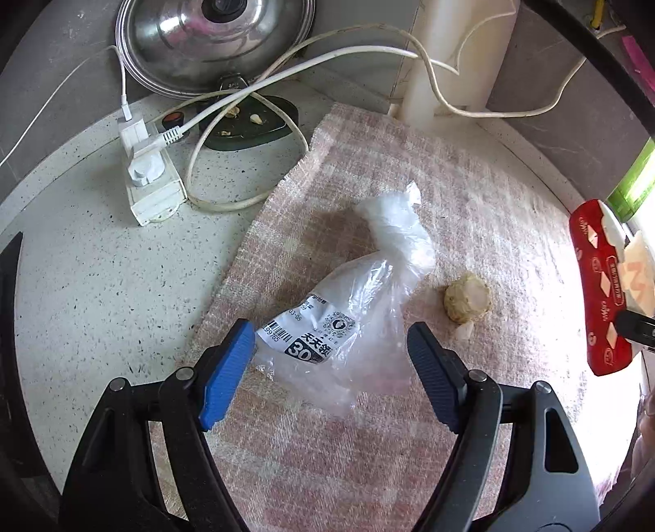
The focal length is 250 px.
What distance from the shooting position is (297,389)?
0.432ft

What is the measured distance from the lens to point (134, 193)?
172 millimetres

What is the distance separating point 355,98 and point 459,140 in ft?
0.605

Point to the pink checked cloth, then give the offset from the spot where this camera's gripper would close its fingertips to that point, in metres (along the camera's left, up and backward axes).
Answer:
[470, 196], offset (-0.165, 0.107, -0.124)

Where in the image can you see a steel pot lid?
(213, 37)

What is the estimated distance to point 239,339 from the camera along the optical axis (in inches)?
3.65

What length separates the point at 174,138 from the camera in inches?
6.97

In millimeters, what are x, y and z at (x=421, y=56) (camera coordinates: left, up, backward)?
(-90, 196, -173)

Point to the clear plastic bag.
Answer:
(360, 295)

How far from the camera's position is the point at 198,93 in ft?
0.924

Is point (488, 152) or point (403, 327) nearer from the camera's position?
point (403, 327)

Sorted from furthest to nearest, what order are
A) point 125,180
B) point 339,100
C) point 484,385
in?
point 339,100
point 125,180
point 484,385

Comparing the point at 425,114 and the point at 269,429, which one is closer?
the point at 269,429

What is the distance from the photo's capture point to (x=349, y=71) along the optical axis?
31.3 centimetres

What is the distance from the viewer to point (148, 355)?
0.449 ft

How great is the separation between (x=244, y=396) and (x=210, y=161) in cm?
23.5

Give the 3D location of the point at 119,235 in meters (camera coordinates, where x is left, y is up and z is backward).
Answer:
(0.202, 0.023, -0.182)

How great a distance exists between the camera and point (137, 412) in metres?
0.053

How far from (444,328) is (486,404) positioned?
124 mm

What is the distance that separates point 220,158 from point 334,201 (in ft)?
0.471

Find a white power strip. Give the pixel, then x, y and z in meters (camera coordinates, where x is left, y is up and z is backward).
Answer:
(157, 196), at (0.152, 0.056, -0.182)
